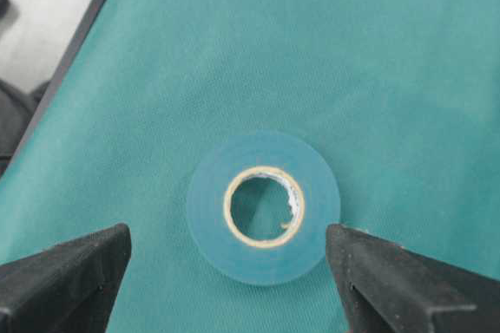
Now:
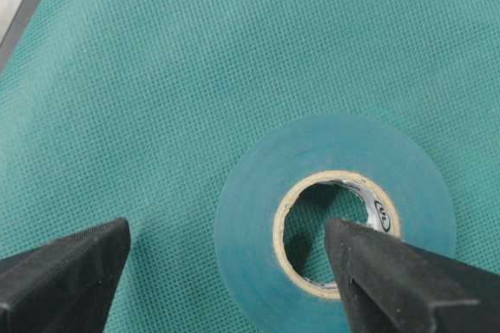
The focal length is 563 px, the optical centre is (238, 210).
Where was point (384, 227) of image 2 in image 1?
[297, 203]
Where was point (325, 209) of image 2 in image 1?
[261, 193]
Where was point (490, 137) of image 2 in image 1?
[369, 146]
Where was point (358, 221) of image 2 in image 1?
[282, 201]
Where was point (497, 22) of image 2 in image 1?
[374, 71]
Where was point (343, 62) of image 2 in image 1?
[272, 97]
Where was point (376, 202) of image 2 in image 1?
[290, 188]
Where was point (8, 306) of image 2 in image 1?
on the gripper
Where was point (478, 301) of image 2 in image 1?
on the gripper
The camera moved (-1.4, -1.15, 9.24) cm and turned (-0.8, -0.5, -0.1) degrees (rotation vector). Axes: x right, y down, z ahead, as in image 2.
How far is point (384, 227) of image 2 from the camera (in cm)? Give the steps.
Same point in image 1: (297, 203)
Lens distortion: small
Without the rotation = (297, 203) rotated by (0.8, 0.5, 0.1) degrees = (302, 195)
Disparity in x = 302 - 384 = -82 px
Pixels from centre = 302 - 238 = 64 px
Depth = (focal length * move right - pixels from centre * move ahead) / disparity = (563 * (-1.4) - 64 * 9.24) / (-82) = (-788.2 - 591.36) / (-82) = -1379.56 / (-82) = 16.8 cm
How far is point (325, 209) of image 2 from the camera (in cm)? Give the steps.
Same point in image 1: (261, 193)
Lens distortion: small
Without the rotation = (261, 193) rotated by (0.8, 0.5, 0.1) degrees = (266, 185)
Disparity in x = 266 - 325 = -59 px
Pixels from centre = 266 - 238 = 28 px
Depth = (focal length * move right - pixels from centre * move ahead) / disparity = (563 * (-1.4) - 28 * 9.24) / (-59) = (-788.2 - 258.72) / (-59) = -1046.92 / (-59) = 17.7 cm
